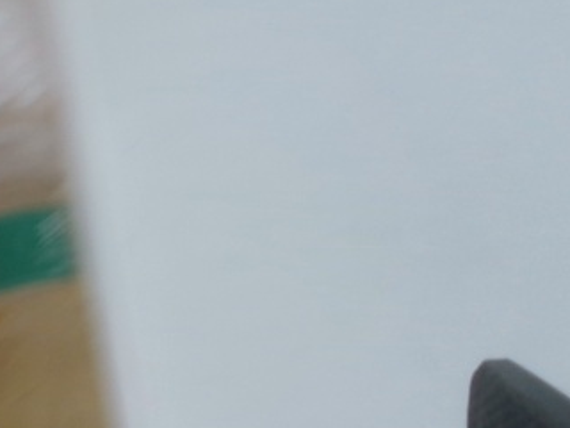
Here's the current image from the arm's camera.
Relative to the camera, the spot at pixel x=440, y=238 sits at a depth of 339mm.
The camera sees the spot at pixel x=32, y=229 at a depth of 273mm.
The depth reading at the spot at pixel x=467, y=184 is 344mm.
